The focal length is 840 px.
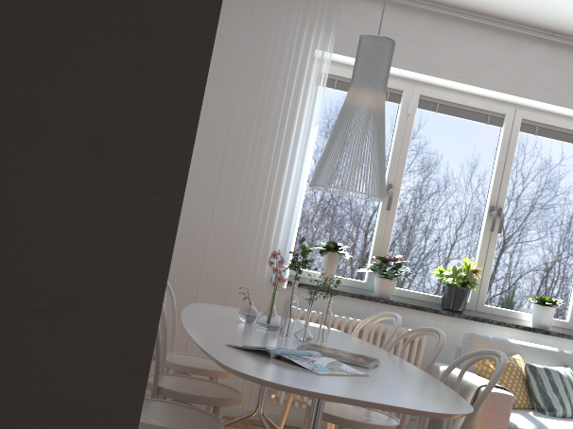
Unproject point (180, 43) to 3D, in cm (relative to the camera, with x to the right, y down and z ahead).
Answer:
(-9, -14, 68)

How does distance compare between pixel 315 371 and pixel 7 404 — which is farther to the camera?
pixel 315 371

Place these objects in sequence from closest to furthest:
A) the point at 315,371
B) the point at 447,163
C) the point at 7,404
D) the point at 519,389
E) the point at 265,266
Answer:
the point at 7,404
the point at 315,371
the point at 519,389
the point at 265,266
the point at 447,163

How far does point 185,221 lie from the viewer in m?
5.31

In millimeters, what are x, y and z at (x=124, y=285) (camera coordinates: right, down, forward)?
(-131, 58, 672)

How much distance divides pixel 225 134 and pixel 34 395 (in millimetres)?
4714

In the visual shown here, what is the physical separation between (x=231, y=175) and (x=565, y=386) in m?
2.44

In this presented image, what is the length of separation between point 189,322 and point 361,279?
2718 mm

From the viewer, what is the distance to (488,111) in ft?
19.5

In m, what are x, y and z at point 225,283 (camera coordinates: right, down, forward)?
(-0.39, 0.44, 5.32)

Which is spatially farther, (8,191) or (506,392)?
(506,392)

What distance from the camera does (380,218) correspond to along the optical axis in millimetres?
5788

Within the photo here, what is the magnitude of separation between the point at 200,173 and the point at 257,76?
2.35ft

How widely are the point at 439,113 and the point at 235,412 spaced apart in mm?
2480

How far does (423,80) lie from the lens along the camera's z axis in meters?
5.80

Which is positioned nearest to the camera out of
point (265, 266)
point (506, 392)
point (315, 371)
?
point (315, 371)

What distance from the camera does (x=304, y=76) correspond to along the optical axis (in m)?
5.43

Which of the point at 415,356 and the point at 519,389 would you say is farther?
the point at 415,356

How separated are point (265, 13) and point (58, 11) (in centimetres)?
485

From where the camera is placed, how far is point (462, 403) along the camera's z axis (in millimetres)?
2511

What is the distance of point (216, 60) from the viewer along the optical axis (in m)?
5.35

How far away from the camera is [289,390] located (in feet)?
7.18

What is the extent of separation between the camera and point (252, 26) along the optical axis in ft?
17.7
